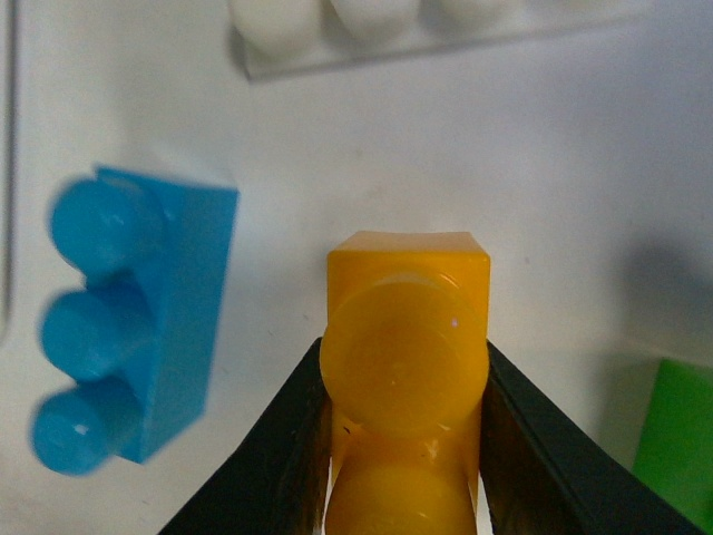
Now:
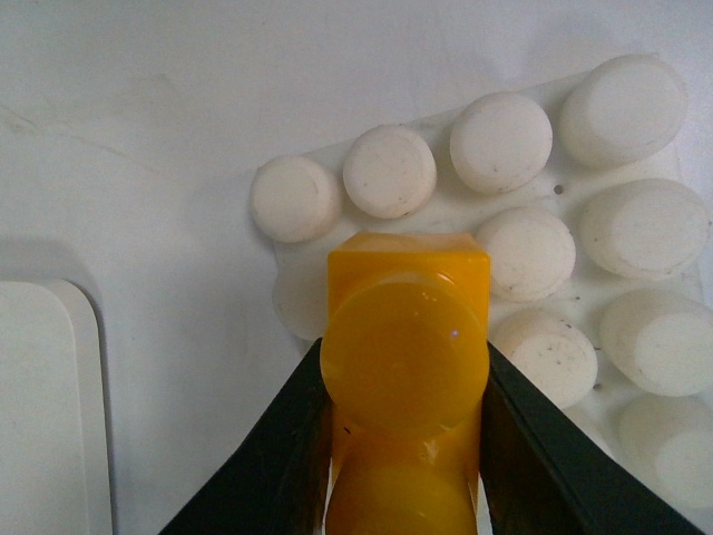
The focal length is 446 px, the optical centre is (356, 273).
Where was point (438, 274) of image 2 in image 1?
moved
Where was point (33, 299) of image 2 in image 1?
out of view
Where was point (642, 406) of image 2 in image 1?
out of view
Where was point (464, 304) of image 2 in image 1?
moved
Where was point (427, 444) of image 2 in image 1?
moved
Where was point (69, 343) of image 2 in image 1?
out of view
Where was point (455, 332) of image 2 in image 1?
moved
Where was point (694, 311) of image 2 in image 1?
out of view
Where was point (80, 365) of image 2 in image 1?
out of view
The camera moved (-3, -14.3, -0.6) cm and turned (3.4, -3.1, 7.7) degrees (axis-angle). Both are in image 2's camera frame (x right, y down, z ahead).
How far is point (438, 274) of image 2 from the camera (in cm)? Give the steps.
Match in image 1: it moved, so can't triangulate
Estimated depth ≈ 8.3 cm
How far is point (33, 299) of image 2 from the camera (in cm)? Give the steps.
Match in image 1: out of view, so can't triangulate
Estimated depth ≈ 17.2 cm
